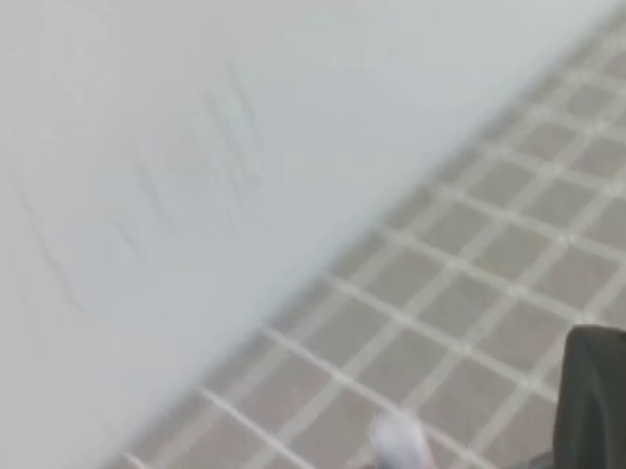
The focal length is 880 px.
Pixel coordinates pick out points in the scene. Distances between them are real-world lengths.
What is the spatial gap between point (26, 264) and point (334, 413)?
171mm

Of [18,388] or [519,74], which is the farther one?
[519,74]

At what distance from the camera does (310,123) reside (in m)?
0.478

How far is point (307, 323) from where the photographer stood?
50.5 cm

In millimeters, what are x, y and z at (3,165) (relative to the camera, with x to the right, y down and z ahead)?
(-123, -28, 353)

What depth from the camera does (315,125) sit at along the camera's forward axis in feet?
1.577

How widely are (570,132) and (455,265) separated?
0.467 ft

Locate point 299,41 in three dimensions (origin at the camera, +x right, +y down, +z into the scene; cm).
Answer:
(-0.7, -10.0, 44.8)

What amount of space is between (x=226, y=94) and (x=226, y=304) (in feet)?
0.391

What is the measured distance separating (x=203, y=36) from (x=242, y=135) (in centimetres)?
6.0

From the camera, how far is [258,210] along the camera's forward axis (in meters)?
0.474

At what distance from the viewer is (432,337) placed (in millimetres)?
472

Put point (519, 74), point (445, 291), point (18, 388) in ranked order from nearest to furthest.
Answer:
point (18, 388)
point (445, 291)
point (519, 74)

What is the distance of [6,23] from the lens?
332mm

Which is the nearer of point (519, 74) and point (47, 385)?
point (47, 385)

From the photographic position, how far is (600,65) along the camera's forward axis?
2.082 ft

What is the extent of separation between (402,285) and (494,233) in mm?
66

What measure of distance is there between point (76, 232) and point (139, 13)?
10.0cm

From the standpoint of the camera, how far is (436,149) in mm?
572

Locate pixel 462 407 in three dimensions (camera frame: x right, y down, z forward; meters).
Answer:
(0.073, 0.085, 0.432)

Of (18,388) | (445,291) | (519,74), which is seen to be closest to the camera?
(18,388)

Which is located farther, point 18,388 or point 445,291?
point 445,291

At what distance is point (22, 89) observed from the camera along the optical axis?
34.7 cm
